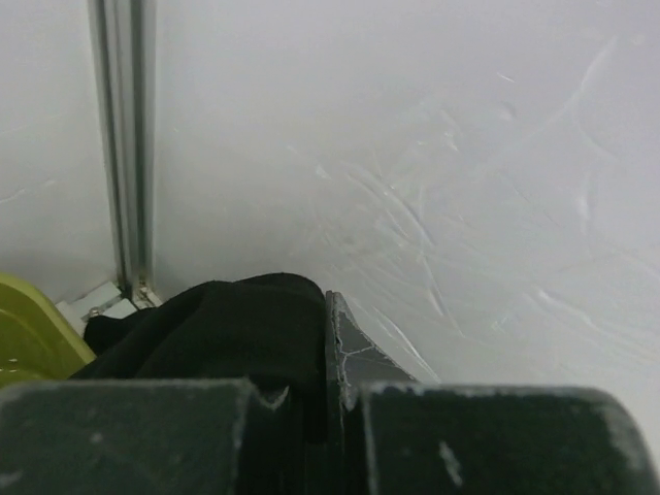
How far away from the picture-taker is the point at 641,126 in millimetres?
155

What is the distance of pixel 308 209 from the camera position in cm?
29.0

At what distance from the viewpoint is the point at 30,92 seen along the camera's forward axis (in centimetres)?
28.7

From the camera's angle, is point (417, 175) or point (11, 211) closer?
point (417, 175)

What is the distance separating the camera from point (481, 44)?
17.4 cm

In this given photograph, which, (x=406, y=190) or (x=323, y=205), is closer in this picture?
(x=406, y=190)

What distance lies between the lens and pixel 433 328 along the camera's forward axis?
10.63 inches

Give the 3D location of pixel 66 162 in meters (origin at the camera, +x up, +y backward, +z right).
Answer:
(0.068, -0.349, -0.209)

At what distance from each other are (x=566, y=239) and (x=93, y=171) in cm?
36.1

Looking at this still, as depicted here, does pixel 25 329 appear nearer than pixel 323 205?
No

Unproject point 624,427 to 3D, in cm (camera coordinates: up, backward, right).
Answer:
(-1.3, -3.2, 2.1)

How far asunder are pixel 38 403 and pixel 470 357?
25.8cm

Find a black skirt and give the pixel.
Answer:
(217, 330)

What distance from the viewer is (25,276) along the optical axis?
397mm

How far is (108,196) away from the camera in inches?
16.29

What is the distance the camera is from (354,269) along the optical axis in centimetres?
29.0

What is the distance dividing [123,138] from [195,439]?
37.7cm

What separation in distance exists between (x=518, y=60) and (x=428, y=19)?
40 millimetres
